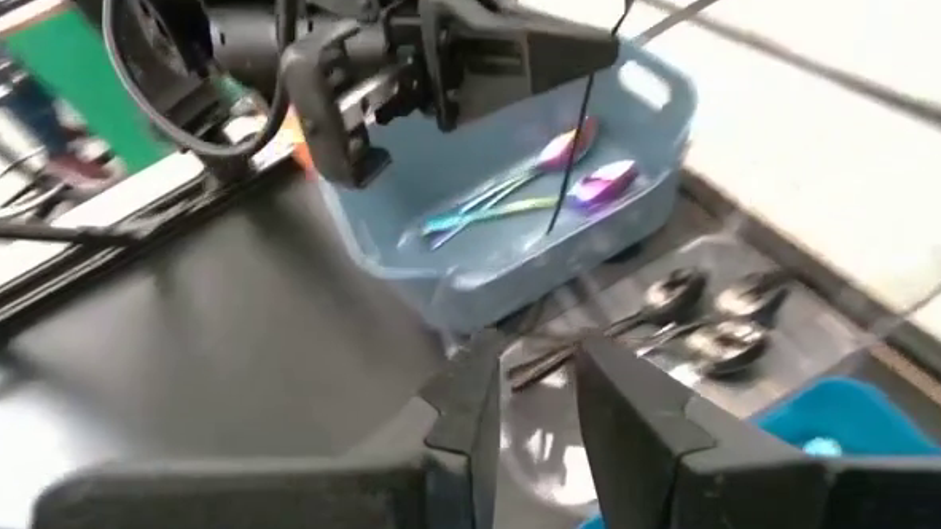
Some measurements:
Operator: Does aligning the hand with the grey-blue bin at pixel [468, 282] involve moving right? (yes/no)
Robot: No.
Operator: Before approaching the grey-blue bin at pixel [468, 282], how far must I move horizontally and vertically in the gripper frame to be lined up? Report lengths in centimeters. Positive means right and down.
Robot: -2.2, 7.3
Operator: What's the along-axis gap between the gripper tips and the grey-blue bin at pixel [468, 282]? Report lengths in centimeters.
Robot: 23.8
